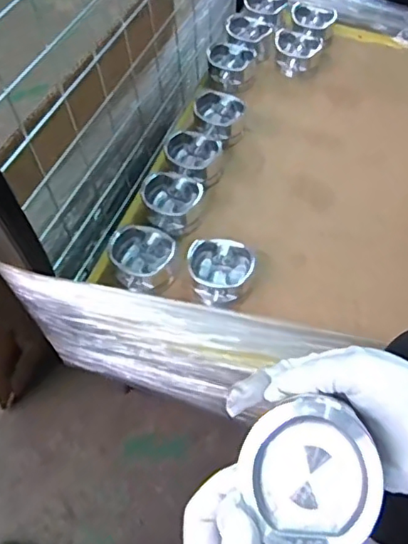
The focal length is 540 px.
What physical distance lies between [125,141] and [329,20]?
1.440 feet

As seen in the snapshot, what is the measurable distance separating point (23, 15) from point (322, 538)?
124.0 centimetres

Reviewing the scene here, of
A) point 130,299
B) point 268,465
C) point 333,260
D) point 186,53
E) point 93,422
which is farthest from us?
point 93,422

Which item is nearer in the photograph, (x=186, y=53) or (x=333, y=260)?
(x=333, y=260)

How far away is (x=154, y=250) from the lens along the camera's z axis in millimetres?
671

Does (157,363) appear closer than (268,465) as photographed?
No

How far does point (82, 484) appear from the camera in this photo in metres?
0.845

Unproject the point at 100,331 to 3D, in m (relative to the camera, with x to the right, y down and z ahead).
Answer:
(-0.106, 0.057, 0.616)

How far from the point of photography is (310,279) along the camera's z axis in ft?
2.188

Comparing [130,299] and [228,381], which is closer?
[130,299]

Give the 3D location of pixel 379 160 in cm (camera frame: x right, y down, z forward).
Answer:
(25.3, -16.0, 74.4)

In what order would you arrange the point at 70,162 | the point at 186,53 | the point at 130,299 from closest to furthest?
the point at 130,299 < the point at 70,162 < the point at 186,53

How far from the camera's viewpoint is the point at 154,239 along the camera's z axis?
0.660 meters

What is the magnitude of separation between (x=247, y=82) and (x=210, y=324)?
444 millimetres

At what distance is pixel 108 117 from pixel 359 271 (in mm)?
354

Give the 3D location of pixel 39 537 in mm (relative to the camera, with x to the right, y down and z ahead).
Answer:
(-205, 332, 813)

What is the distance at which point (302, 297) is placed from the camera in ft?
2.171

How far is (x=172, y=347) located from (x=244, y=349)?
3.28 inches

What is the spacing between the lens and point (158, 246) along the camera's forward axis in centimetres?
66.7

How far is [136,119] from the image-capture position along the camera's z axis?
69.7cm

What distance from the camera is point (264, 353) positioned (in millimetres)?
546

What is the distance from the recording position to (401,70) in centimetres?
82.9

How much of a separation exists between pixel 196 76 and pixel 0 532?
680mm
